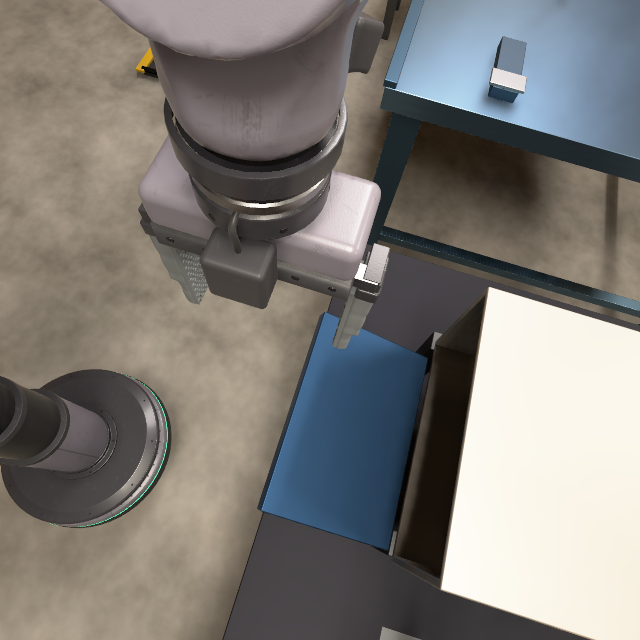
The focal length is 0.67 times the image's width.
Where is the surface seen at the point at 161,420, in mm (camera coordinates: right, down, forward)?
(-462, 293, 1265)

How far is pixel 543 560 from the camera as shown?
0.377 m

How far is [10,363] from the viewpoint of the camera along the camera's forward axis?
4.944ft

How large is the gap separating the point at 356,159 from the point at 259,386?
1126 millimetres

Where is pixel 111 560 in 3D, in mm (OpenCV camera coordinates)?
(-629, 725, 1309)

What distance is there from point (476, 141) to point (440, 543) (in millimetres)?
2004

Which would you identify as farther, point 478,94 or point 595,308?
point 595,308

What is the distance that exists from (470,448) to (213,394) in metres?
1.234

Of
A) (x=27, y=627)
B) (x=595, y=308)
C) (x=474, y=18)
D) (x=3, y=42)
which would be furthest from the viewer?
(x=3, y=42)

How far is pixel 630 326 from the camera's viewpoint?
817 mm

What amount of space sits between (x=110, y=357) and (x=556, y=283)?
1610 mm

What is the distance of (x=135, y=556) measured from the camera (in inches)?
51.88

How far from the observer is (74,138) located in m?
1.895

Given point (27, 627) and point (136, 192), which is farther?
point (136, 192)

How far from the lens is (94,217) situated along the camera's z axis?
175.3 cm

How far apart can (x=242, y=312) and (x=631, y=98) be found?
1.302 meters

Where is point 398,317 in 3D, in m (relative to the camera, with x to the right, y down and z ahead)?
(0.142, -0.005, 0.786)

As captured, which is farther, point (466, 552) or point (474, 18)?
point (474, 18)

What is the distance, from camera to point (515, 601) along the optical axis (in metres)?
0.364

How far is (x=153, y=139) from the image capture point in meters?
1.927

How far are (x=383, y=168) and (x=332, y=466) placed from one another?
37.52 inches

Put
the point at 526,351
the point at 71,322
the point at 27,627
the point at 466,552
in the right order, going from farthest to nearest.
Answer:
the point at 71,322
the point at 27,627
the point at 526,351
the point at 466,552

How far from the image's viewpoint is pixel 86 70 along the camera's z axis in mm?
2051
